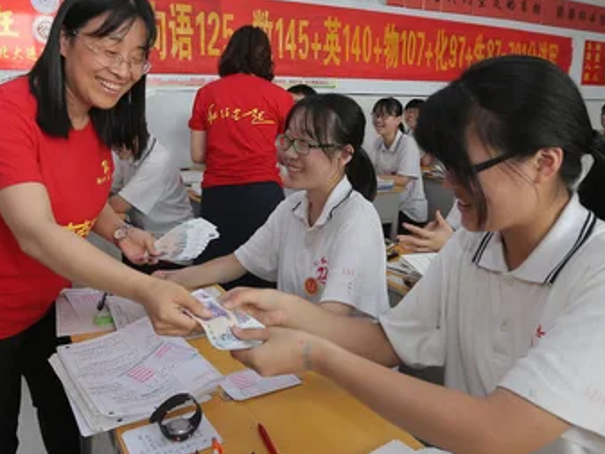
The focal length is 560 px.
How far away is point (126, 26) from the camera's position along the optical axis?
1201mm

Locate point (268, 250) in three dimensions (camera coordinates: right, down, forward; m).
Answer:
(-0.11, 0.08, 1.84)

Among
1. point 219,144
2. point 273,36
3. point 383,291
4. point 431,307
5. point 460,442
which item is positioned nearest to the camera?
point 460,442

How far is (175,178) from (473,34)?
3629 mm

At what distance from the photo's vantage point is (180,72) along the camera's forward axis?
151 inches

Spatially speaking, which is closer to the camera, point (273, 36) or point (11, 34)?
point (11, 34)

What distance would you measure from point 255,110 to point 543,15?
428cm

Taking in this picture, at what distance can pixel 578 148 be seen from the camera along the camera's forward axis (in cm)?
85

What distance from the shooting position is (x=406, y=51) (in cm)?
486

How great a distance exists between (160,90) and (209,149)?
4.05 ft

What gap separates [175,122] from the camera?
12.8 ft

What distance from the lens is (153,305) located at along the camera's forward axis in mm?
1066

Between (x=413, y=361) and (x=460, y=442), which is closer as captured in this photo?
(x=460, y=442)

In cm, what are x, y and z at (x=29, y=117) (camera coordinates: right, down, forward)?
(-57, -23, 118)

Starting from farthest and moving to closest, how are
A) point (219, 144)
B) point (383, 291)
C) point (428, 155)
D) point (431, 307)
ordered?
point (219, 144) → point (383, 291) → point (431, 307) → point (428, 155)

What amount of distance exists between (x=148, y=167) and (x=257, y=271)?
1042 millimetres

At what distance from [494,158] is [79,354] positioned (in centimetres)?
95

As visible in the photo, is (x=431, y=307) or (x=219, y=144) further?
(x=219, y=144)

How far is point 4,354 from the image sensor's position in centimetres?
131

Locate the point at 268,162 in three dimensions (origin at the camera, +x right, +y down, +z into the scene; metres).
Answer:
(-0.17, -0.32, 2.77)

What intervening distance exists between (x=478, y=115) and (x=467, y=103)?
3cm

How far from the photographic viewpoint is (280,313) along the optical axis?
1.22 metres

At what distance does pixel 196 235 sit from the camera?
1588mm
